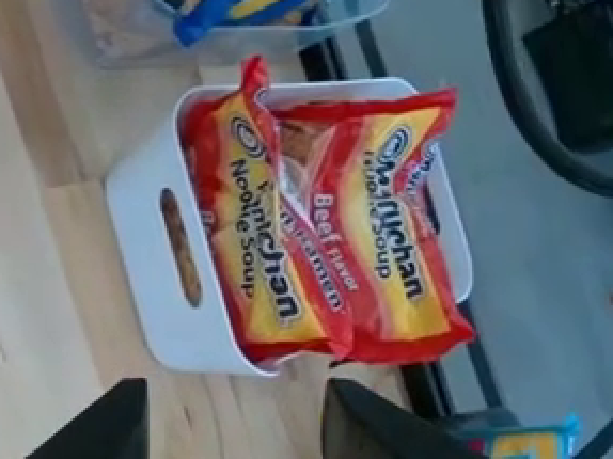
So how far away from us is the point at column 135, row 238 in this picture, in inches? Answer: Around 14 inches.
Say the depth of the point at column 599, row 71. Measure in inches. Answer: The point at column 599, row 71 sits about 104 inches away.
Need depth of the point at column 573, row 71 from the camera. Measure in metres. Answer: Depth: 2.69 metres.
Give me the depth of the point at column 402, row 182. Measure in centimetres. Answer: That's 39 centimetres.
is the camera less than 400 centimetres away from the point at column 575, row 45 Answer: Yes.
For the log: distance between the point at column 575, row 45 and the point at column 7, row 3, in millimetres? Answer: 2606 millimetres or so.
